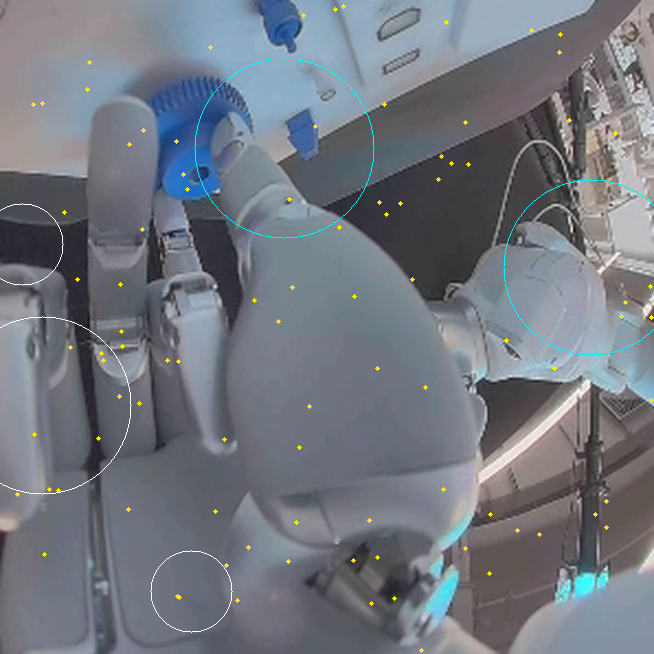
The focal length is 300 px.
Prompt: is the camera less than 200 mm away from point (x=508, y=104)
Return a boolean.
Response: False

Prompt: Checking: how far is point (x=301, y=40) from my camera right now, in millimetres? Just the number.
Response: 110

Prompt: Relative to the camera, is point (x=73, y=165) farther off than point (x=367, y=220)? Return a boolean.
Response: False

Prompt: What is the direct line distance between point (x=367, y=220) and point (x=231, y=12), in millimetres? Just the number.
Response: 618

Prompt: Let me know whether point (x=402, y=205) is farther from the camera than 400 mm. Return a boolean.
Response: True

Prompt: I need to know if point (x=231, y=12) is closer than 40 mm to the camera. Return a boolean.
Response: False

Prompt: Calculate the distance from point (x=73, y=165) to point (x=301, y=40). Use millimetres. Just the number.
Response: 138

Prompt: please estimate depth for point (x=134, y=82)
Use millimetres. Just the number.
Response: 85

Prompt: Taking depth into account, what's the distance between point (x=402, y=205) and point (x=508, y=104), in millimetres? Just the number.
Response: 303

